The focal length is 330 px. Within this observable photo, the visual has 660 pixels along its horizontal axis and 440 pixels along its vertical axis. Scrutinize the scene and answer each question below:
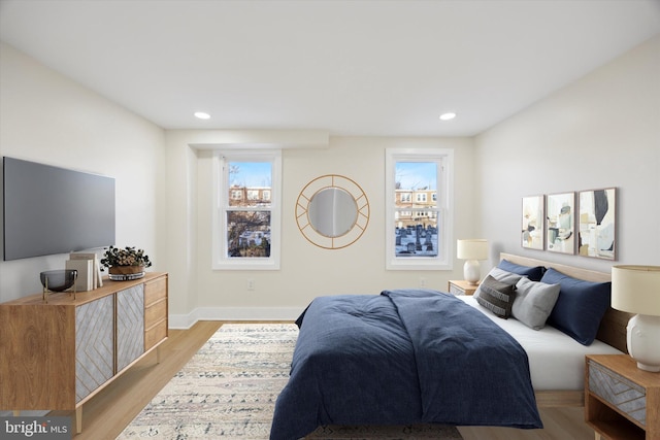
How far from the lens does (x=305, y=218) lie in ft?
14.8

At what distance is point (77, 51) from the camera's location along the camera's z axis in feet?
7.41

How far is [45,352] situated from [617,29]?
401cm

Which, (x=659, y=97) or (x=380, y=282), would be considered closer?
(x=659, y=97)

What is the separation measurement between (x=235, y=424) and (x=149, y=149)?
3138mm

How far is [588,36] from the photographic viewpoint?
2055mm

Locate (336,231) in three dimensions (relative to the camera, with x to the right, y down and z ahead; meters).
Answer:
(0.09, 0.16, 4.53)

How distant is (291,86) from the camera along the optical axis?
2830 mm

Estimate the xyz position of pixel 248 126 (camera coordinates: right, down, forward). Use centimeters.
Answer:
(-102, -116, 407)

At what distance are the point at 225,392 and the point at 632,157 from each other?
3396 millimetres

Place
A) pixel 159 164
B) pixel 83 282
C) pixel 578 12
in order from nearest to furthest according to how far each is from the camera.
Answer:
1. pixel 578 12
2. pixel 83 282
3. pixel 159 164

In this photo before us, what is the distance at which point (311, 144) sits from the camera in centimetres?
428

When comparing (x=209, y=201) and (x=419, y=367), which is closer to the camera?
(x=419, y=367)

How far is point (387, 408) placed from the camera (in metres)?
1.89

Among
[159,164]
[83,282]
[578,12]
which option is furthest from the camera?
[159,164]

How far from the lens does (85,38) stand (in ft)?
6.90

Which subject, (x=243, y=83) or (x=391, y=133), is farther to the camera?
(x=391, y=133)

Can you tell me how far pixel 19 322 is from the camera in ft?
6.63

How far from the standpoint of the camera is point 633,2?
1.74 metres

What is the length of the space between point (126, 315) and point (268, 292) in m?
2.07

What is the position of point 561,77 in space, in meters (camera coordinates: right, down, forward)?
(1.86, -1.15, 2.64)

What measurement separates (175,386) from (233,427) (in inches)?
31.3

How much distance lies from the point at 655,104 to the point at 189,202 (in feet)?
14.6
